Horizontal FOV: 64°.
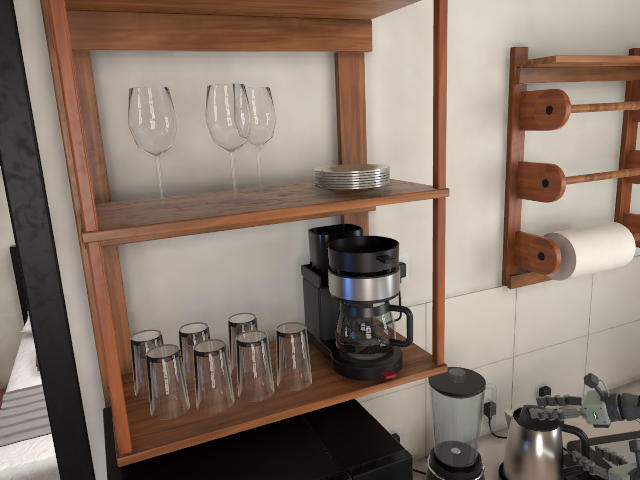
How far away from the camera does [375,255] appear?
96.6 cm

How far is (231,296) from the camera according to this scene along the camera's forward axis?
119.0 centimetres

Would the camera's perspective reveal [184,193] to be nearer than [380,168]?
No

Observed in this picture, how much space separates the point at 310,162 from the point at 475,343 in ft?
2.493

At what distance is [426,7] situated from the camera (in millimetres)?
1252

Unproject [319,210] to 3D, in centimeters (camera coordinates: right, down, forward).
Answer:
(-0.1, -5.1, 88.1)

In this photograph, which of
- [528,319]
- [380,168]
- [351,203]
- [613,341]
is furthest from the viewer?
[613,341]

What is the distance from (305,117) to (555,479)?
1.109 meters

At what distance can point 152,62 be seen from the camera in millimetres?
1025

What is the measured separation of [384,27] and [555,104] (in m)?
0.479

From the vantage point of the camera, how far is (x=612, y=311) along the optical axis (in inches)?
69.34

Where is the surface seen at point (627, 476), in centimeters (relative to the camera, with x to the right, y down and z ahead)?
(67.4, 51.9, 112.6)

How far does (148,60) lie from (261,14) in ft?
0.803

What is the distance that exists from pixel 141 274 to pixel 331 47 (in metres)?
0.643

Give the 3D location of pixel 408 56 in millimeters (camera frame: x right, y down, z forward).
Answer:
(217, -450, 1258)

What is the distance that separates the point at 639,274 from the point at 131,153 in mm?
1692

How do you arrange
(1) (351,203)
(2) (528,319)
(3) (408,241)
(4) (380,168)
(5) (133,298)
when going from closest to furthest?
(1) (351,203) < (4) (380,168) < (5) (133,298) < (3) (408,241) < (2) (528,319)

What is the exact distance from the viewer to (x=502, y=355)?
1583 mm

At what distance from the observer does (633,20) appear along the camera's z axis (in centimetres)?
154.6

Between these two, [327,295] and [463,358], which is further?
[463,358]

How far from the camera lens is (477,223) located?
144.9 centimetres

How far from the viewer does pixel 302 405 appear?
3.102 ft

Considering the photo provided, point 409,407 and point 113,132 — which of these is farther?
point 409,407
